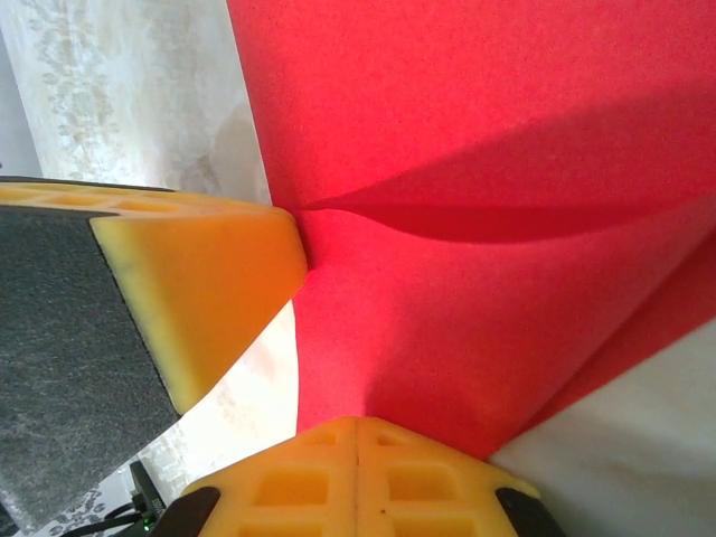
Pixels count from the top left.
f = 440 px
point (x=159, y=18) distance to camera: 12.9 cm
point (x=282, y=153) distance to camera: 9.5 cm
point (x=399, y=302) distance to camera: 7.7 cm
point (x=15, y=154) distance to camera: 48.2 cm
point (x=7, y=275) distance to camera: 5.2 cm
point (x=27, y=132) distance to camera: 47.6 cm
